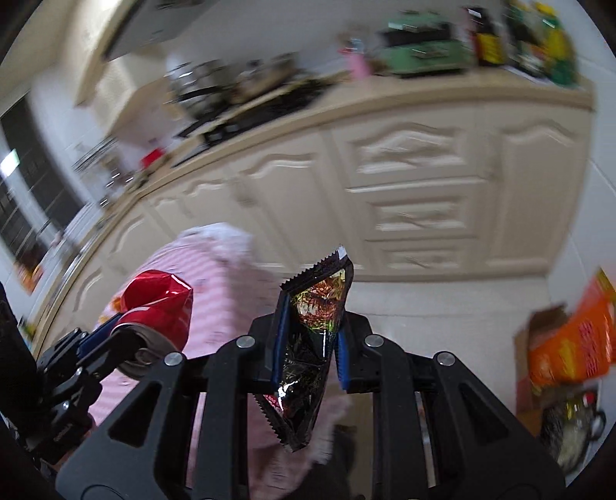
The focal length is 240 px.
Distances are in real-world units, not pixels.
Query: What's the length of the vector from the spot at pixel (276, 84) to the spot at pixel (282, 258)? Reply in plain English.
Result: 30.3 in
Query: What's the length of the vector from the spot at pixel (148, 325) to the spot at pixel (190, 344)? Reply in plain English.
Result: 7.5 in
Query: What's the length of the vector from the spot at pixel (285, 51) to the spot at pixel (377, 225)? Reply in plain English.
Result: 36.5 in
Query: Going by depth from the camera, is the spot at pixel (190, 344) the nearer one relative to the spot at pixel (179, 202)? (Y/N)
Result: Y
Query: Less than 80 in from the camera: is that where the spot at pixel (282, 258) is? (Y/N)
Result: Y
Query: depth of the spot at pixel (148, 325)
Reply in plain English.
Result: It's about 4.4 in away.
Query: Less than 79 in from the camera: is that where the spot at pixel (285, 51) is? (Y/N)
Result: Y
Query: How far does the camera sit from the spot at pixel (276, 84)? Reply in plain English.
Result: Approximately 28.9 in.
